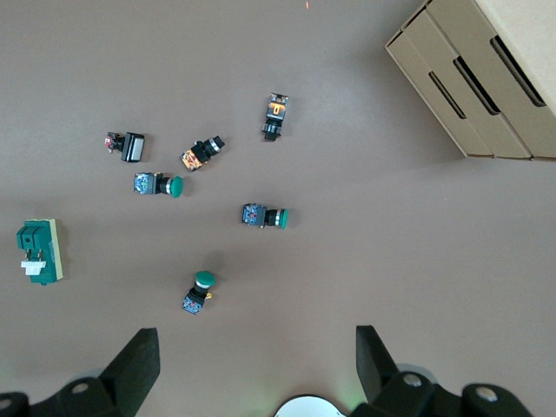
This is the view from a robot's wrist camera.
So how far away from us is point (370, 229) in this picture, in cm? About 62.2 centimetres
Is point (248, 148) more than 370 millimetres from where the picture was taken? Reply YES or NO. YES
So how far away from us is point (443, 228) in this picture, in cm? About 61.7 centimetres
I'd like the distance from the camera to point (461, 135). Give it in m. About 0.551 metres
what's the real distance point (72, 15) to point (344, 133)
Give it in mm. About 509 millimetres
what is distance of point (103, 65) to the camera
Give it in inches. About 22.9 inches
